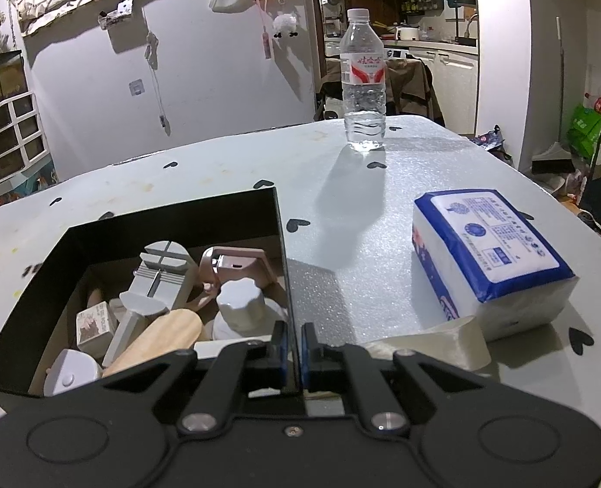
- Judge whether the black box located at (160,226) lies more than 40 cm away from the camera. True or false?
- False.
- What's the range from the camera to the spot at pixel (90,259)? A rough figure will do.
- 25 cm.
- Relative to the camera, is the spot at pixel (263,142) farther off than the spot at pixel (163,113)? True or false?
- False.
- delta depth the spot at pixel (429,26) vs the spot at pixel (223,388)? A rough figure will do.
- 226 cm.
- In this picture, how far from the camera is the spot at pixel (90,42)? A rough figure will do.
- 82 cm.
